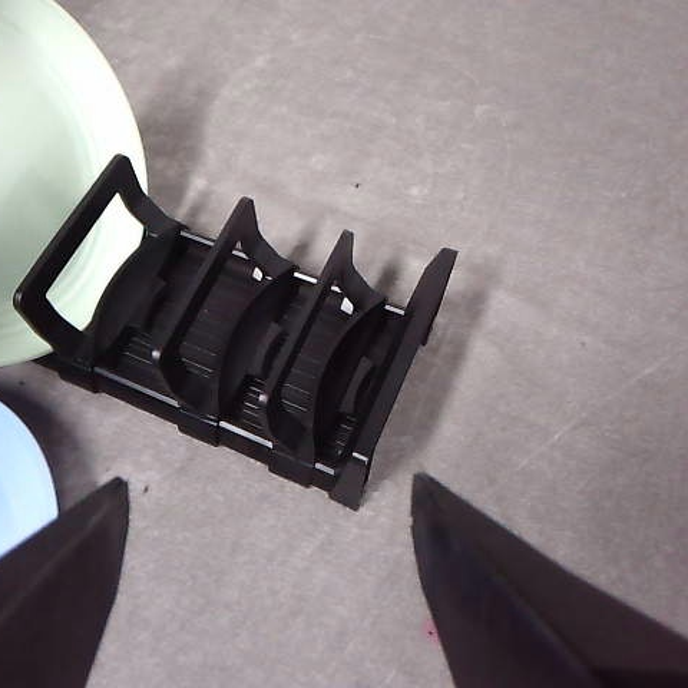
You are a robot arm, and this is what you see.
**By how much, and which way, is the rack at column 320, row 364 off to the side of the gripper?**
right: 29 mm

**Give me the depth of the rack.**
about 354 mm

